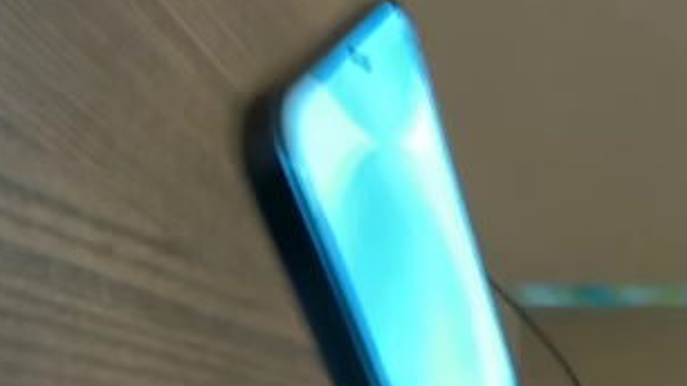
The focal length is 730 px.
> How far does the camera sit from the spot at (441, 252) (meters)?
0.140
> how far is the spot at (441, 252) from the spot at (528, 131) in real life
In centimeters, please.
55.4
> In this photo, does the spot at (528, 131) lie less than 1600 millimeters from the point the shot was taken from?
Yep
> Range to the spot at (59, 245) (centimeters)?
27.0
